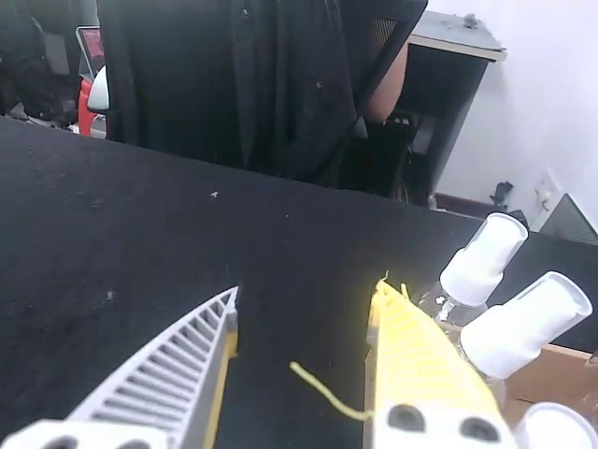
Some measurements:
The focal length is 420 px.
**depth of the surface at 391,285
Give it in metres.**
0.362

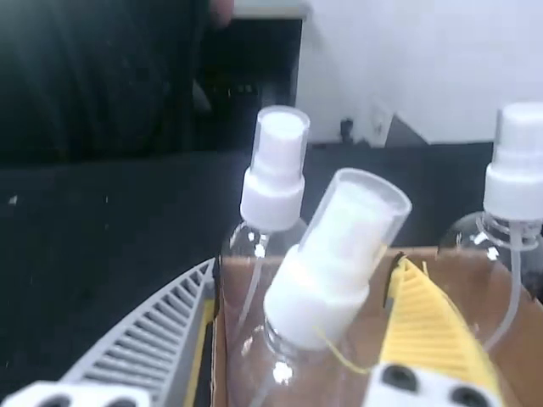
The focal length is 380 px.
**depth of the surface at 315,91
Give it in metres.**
1.767

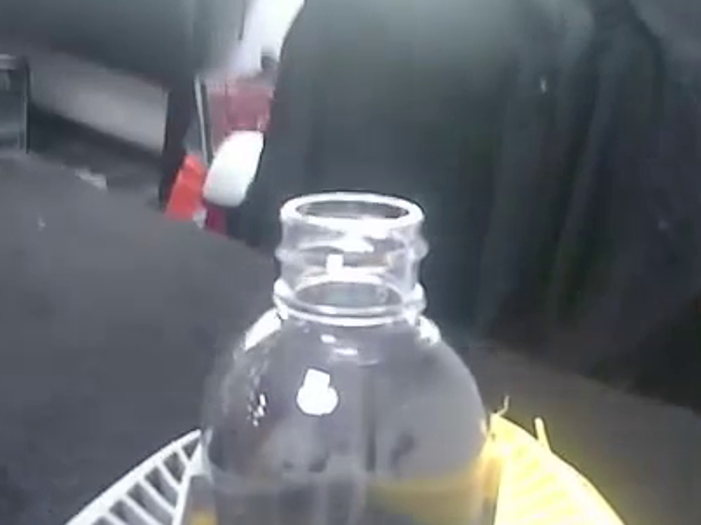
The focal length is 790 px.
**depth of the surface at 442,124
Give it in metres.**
0.635

